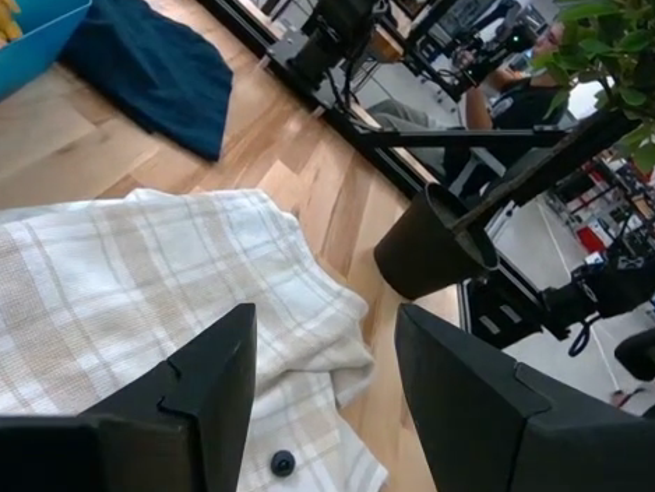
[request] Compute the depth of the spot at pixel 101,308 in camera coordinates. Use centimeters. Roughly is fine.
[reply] The camera is 24 centimeters from the spot at pixel 101,308.
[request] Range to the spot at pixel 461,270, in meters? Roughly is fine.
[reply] Maybe 0.49 meters.
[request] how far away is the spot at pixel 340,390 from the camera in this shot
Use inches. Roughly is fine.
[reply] Around 14 inches.
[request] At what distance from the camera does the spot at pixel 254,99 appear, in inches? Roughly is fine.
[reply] The spot at pixel 254,99 sits about 23 inches away.
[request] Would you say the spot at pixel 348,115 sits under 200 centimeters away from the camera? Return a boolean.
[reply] true
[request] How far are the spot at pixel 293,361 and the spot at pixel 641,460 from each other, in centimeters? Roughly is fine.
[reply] 29 centimeters or so.
